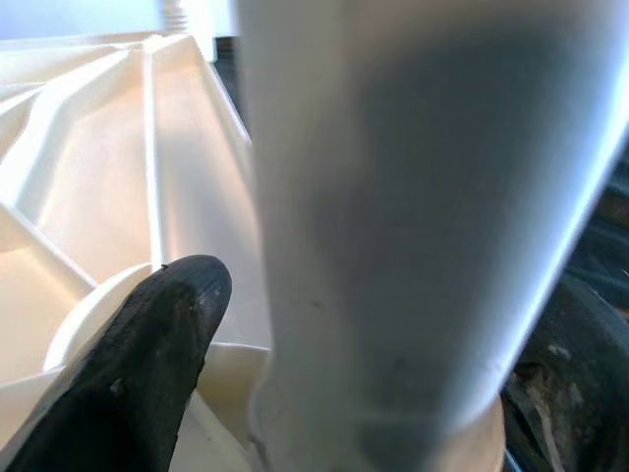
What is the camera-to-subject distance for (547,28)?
3.64 inches

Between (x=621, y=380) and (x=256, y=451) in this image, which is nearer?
(x=621, y=380)

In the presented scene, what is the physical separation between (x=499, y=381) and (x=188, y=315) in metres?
0.06

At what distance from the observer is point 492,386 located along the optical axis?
0.221 feet

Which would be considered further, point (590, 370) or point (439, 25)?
point (439, 25)

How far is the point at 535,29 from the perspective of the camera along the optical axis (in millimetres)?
92

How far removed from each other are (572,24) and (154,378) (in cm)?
11.8

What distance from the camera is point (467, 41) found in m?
0.09

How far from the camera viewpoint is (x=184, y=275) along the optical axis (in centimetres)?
8.2

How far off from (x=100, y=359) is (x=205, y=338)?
0.092ft

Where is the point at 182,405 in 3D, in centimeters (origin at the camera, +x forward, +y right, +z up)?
(7.4, -2.5, -3.3)

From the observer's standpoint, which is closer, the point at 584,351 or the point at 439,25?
the point at 584,351

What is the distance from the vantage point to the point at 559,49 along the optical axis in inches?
3.63

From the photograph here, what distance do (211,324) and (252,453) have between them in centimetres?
2.9

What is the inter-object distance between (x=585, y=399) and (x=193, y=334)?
68 millimetres

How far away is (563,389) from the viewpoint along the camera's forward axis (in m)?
0.07

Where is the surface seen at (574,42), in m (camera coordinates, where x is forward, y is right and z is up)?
(0.094, 0.062, 0.045)

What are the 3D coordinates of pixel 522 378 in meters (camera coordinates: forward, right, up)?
(0.072, 0.038, -0.027)

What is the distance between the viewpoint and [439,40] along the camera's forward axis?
93 millimetres

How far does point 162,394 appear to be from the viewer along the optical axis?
0.07m
